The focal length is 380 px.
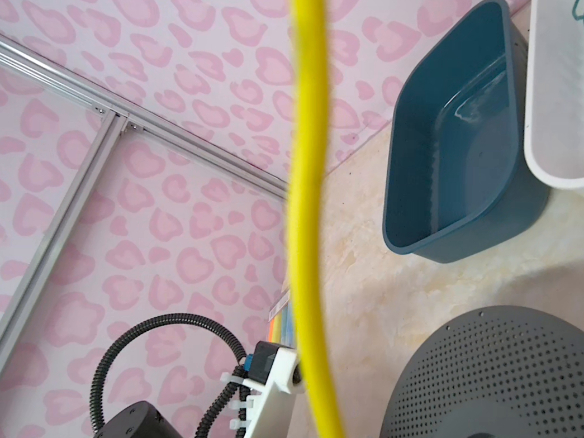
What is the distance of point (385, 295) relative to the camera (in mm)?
450

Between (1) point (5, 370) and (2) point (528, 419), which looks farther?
(1) point (5, 370)

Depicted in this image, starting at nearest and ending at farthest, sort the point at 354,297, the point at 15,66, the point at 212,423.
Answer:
1. the point at 212,423
2. the point at 354,297
3. the point at 15,66

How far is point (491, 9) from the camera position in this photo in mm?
363

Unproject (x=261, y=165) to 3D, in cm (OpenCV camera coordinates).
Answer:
(-6.1, -11.2, 91.0)

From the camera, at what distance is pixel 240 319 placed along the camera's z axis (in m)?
0.836

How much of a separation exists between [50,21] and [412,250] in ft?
2.339

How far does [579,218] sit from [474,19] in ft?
0.779

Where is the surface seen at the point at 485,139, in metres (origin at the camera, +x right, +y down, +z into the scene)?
(0.209, -0.080, 0.379)

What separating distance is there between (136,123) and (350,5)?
0.503 metres

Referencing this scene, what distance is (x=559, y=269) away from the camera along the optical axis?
251mm

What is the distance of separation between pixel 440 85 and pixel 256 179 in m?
0.539

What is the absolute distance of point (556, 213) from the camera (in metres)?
0.271

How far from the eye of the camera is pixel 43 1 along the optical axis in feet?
2.305

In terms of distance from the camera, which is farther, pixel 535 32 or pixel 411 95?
pixel 411 95

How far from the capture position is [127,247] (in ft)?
2.621

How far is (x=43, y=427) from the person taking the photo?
2.200ft

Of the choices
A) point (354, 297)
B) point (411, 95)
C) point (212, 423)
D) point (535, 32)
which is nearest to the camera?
point (535, 32)

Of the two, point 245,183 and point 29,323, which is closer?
point 29,323

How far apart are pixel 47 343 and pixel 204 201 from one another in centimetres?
36.1

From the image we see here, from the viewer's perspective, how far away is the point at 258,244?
0.904 metres

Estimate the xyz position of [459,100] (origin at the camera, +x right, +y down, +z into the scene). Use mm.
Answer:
(209, -138, 448)

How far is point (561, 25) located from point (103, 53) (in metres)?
0.722
